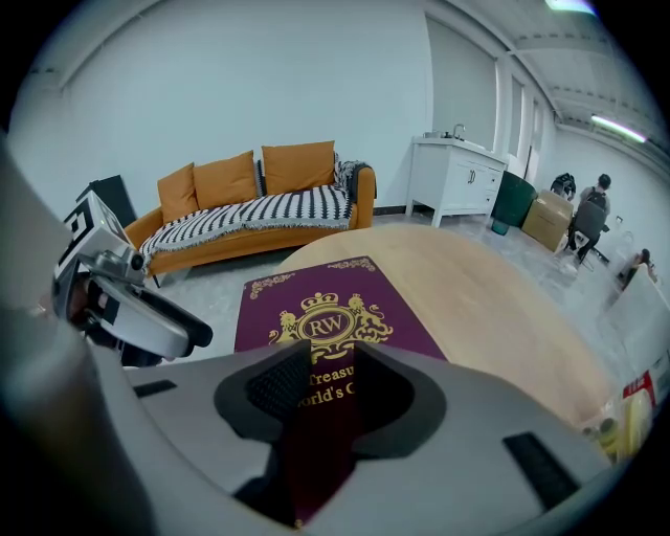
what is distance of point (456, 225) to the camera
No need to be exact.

The depth is 140 cm.

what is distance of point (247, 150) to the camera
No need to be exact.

The depth is 102 cm.

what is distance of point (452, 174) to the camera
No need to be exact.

The depth is 99 cm.

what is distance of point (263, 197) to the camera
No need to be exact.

The depth is 104 cm.

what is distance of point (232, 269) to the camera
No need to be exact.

The depth is 103 cm.

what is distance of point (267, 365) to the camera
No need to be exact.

The depth is 6 cm.

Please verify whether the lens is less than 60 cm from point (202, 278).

no

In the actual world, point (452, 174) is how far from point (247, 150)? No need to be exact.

roughly 167 cm

